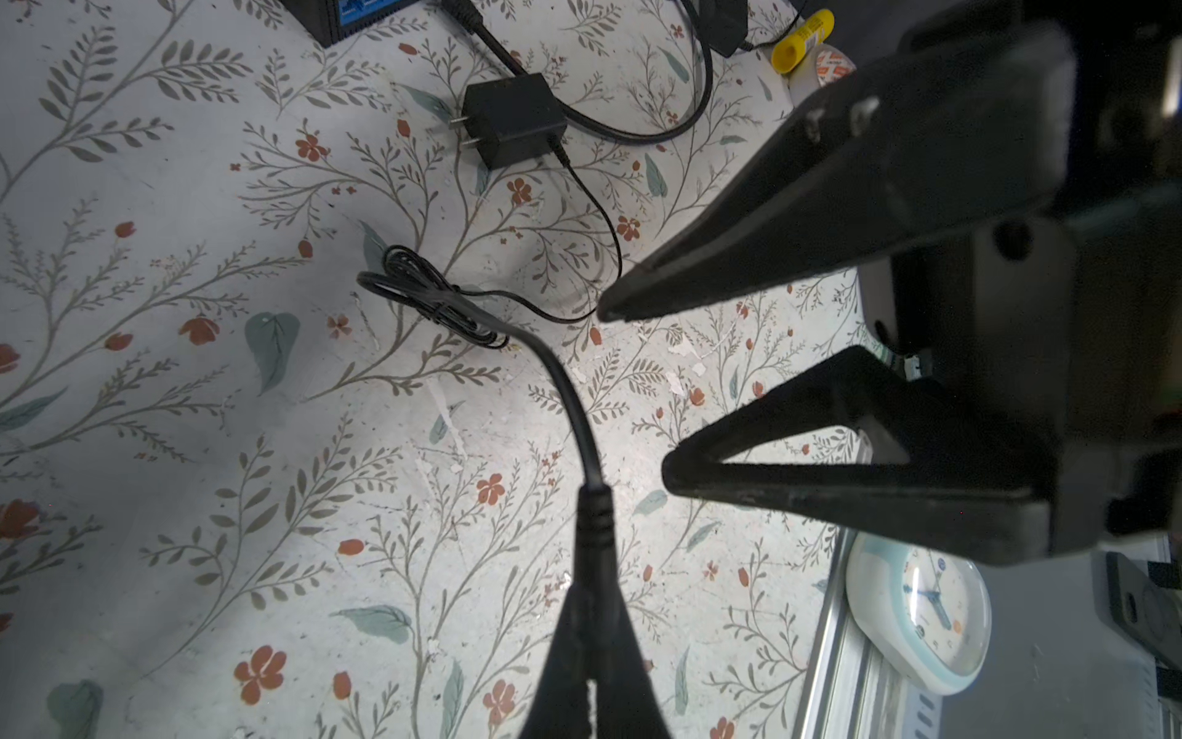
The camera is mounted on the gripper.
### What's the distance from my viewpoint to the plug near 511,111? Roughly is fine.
Looks like 23 cm.

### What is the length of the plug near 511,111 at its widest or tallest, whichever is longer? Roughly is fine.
Probably 6 cm.

